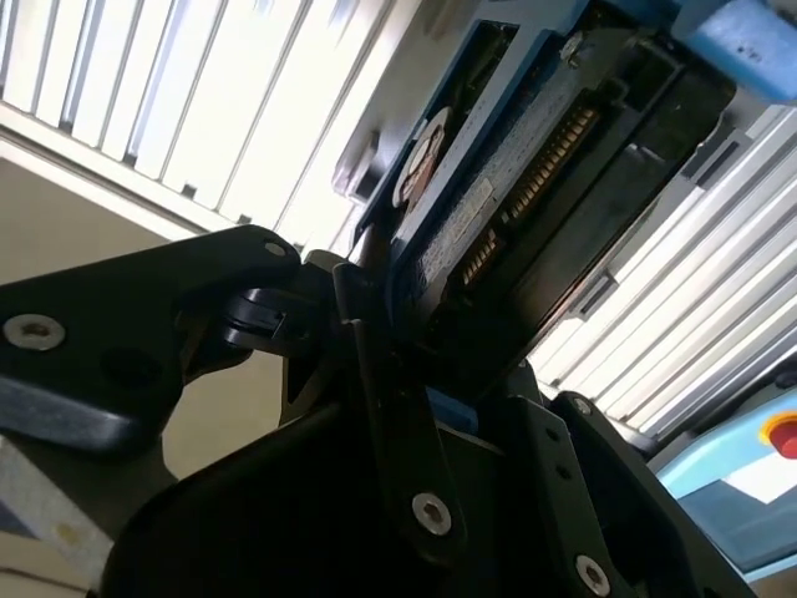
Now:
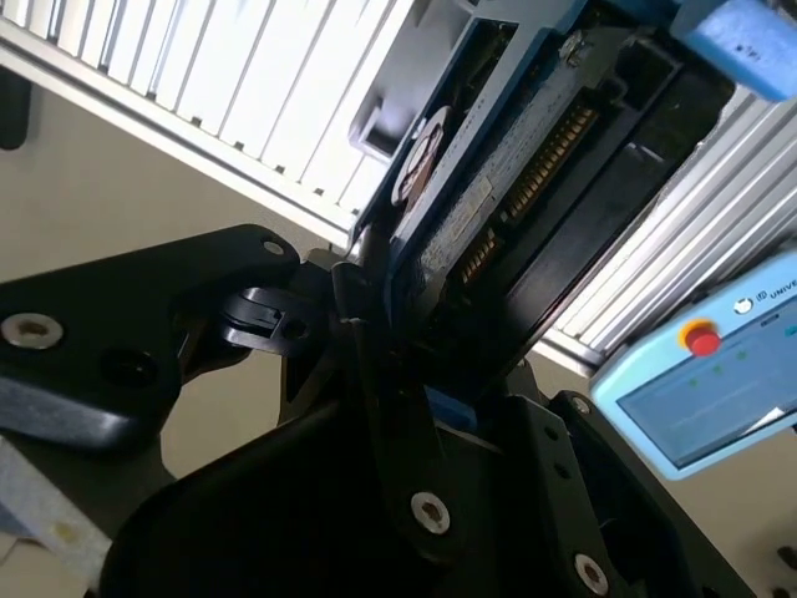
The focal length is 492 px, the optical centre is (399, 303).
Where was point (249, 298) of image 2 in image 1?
moved
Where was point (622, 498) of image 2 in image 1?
on the gripper
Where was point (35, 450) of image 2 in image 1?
on the gripper
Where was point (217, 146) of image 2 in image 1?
[159, 193]
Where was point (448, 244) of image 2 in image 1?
moved
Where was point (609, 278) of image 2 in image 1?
[668, 353]
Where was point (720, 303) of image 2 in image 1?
out of view
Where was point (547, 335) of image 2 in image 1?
hidden
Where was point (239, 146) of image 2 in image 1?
[189, 192]
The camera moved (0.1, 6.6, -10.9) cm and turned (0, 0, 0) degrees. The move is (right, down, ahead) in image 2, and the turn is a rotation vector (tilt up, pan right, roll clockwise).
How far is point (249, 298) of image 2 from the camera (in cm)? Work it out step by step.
In image 1: it moved, so can't triangulate
Estimated depth ≈ 9.8 cm
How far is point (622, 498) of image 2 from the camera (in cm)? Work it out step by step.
In image 1: it moves with the camera, so can't triangulate
Estimated depth ≈ 9.5 cm
